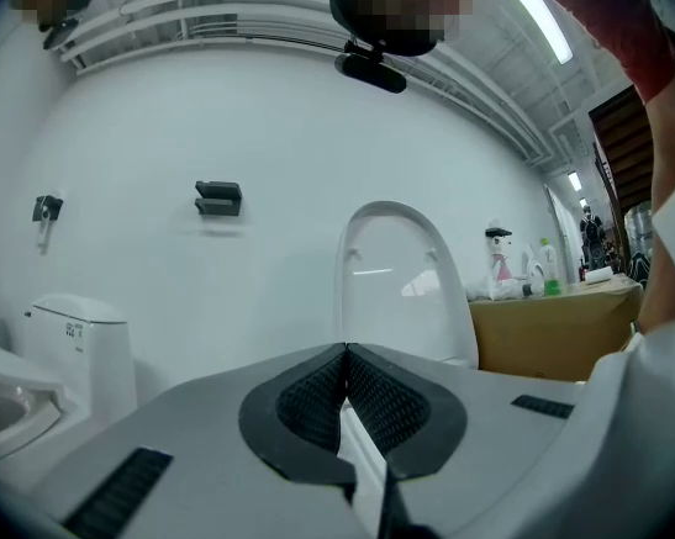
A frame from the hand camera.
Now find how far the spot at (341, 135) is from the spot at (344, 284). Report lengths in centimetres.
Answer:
94.9 centimetres
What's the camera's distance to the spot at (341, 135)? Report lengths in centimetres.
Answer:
94.2 centimetres
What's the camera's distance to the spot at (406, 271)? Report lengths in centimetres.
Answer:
54.0 centimetres
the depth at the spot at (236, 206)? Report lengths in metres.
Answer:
0.711 metres
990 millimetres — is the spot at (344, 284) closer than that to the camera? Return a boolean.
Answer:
True
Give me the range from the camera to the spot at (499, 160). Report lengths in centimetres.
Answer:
156.2 centimetres
